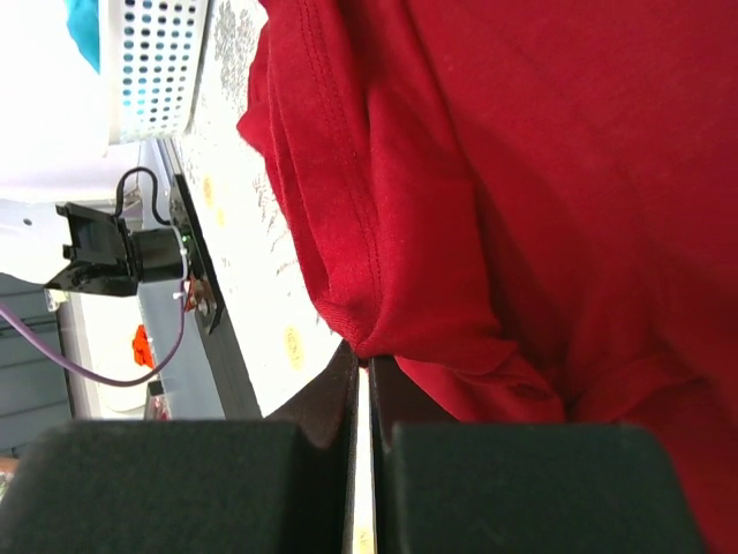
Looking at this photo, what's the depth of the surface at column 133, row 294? 0.50 m
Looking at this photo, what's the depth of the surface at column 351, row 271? 0.15 m
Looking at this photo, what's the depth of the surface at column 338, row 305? 0.15 m
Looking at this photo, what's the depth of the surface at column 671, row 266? 0.12 m
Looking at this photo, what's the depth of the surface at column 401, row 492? 0.03 m
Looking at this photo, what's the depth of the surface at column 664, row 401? 0.12 m
